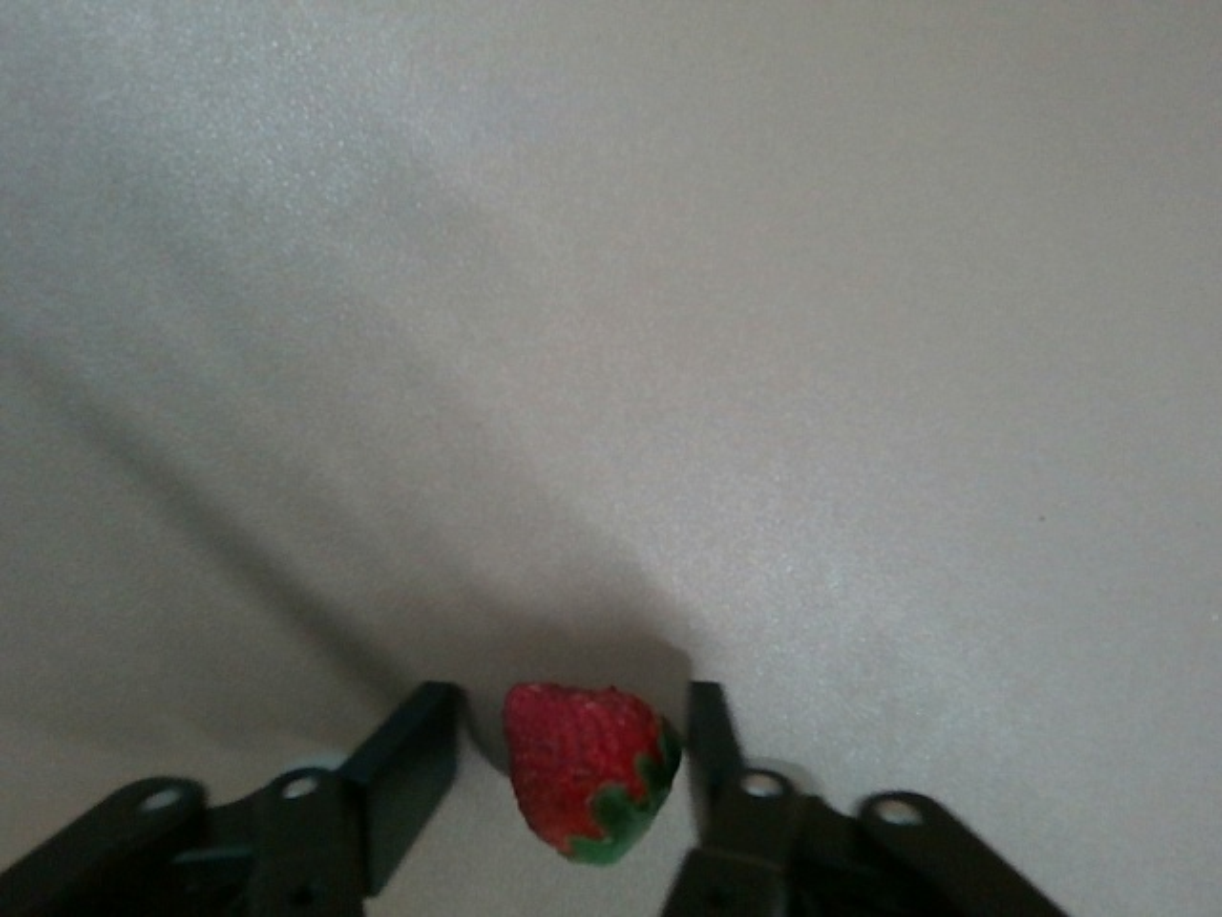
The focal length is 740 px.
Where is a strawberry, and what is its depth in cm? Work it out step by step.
Position in the image: (592, 753)
Endpoints: (581, 861), (595, 691)
Size in the image = √((595 - 581)² + (861 - 691)²) = 171 px
True size ≈ 2.9 cm
Distance = focal length × true size / size in the image = 740 × 2.9 / 171 = 12.5 cm
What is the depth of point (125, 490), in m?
0.14
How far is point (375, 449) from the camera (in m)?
0.14
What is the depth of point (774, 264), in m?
0.15
